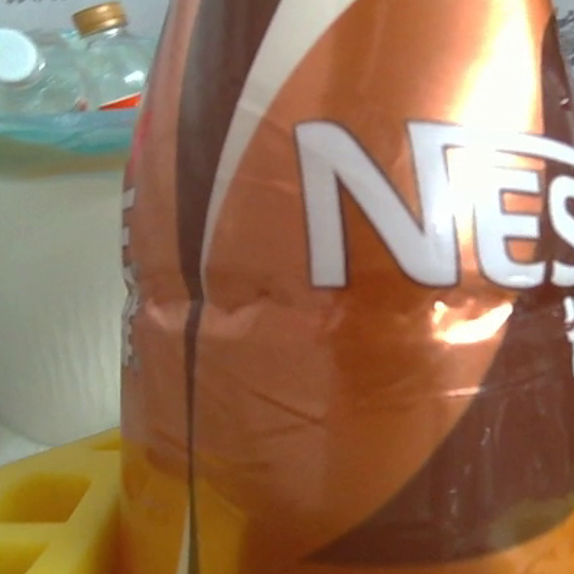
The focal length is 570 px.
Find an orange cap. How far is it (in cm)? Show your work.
Pixel: (109, 15)
Edge pixels: (75, 24), (124, 11)
Size in the image = √((124 − 75)² + (24 − 11)²) = 51 px
Real size ≈ 3.9 cm
Distance from the camera = focal length × real size / size in the image = 570 × 3.9 / 51 = 43.6 cm
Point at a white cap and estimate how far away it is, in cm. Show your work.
Pixel: (9, 57)
Edge pixels: (0, 81), (17, 30)
Size in the image = √((17 − 0)² + (81 − 30)²) = 54 px
Real size ≈ 3.2 cm
Distance from the camera = focal length × real size / size in the image = 570 × 3.2 / 54 = 33.8 cm
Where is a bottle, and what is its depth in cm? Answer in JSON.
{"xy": [362, 266], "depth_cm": 5.1}
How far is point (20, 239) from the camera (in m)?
0.368
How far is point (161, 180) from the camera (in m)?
0.060
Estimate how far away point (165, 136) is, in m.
0.060
